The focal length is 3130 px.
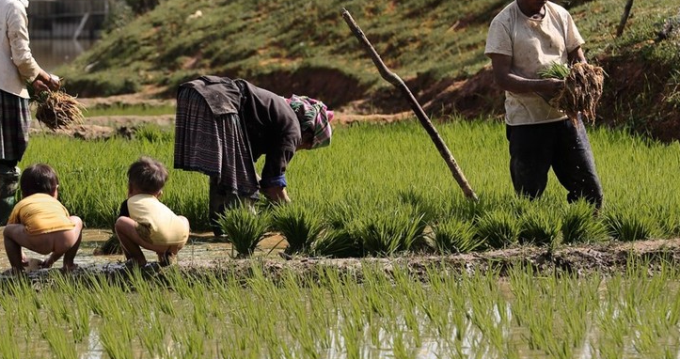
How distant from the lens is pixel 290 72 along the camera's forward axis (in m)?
32.5

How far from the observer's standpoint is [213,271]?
1211cm

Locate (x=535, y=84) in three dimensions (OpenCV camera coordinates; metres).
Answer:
(0.81, -0.39, 12.95)

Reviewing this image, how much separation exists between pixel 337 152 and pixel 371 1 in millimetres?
15092

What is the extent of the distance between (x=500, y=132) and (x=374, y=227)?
784cm

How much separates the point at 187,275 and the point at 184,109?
1990 millimetres

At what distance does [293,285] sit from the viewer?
11.5m

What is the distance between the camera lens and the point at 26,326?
10.5 metres

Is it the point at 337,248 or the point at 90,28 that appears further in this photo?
the point at 90,28

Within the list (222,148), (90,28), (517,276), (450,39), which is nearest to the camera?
(517,276)

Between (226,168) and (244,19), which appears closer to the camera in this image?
(226,168)

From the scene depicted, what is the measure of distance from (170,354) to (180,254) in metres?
3.57

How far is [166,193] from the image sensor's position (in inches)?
597

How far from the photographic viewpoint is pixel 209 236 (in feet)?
47.3

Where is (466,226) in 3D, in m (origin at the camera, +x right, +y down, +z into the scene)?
(0.52, 0.19, 12.80)

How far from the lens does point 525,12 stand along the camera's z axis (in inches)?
519

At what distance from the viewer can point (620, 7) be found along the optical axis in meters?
25.6

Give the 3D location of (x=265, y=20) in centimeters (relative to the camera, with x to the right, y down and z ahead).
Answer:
(-87, -187, 3667)

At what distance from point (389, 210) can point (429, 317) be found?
2405mm

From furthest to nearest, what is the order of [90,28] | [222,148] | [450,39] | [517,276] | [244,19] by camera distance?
[90,28] → [244,19] → [450,39] → [222,148] → [517,276]

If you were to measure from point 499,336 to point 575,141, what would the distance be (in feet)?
11.9

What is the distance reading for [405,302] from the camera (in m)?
11.0

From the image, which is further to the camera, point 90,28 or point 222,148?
point 90,28
